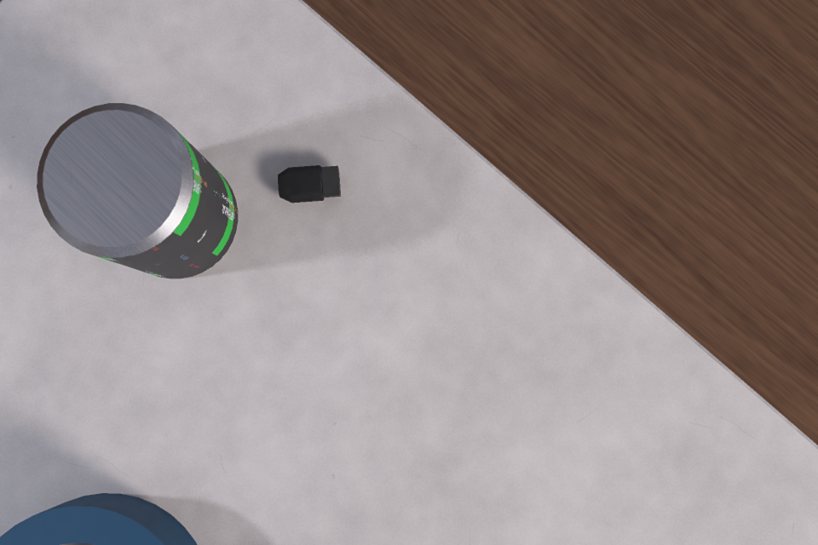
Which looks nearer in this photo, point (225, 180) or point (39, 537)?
point (39, 537)

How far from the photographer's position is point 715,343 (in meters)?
1.281

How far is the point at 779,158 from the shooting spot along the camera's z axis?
1300mm

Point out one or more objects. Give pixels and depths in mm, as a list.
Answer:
- can [135, 192]: 428 mm

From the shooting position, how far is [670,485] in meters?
0.538

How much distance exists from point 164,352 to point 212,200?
0.360 feet

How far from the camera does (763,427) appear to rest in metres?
0.540

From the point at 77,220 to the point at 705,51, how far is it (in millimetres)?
1058

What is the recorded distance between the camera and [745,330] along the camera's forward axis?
1282mm

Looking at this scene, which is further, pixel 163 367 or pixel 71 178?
pixel 163 367

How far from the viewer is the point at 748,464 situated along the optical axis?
539 millimetres

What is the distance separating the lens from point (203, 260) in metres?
0.514

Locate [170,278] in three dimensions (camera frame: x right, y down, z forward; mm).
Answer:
(-126, 3, 542)

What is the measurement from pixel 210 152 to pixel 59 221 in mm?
139

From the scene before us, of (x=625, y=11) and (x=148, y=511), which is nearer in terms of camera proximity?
(x=148, y=511)

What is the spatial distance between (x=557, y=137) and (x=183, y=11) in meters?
0.807

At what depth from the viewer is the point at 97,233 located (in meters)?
0.426

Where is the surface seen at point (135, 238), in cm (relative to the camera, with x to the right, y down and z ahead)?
(-11.4, -1.4, 42.6)
